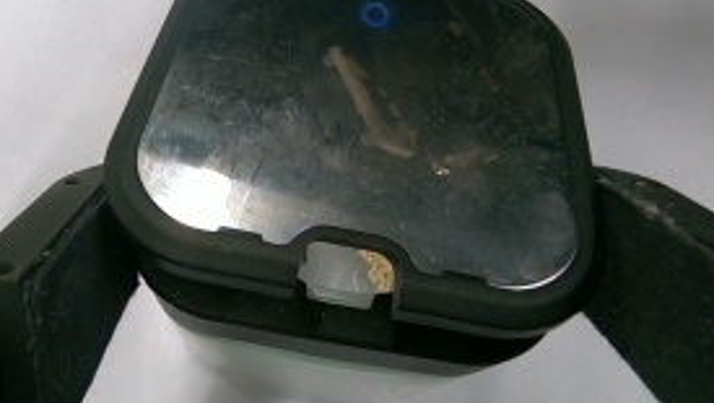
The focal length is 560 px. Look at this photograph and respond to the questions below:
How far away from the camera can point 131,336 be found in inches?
6.19

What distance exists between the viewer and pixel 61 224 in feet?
0.242

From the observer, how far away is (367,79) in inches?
3.38

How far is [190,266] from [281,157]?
0.019 m

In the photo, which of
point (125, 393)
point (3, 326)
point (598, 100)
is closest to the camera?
point (3, 326)

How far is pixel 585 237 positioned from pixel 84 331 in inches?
2.81

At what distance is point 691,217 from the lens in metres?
0.082

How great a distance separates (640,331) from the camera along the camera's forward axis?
3.33 inches

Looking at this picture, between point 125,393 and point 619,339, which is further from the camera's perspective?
point 125,393

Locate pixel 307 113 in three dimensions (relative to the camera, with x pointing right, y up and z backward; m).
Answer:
(-0.007, 0.013, -0.081)

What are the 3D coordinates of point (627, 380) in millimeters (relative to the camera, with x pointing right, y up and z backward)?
(79, -53, -178)

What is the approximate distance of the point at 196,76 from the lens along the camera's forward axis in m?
0.081

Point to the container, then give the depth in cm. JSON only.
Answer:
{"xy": [354, 162], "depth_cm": 7.9}

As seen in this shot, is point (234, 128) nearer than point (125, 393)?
Yes

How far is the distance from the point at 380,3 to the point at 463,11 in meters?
0.014

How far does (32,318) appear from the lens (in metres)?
0.065

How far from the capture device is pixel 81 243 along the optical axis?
0.075m
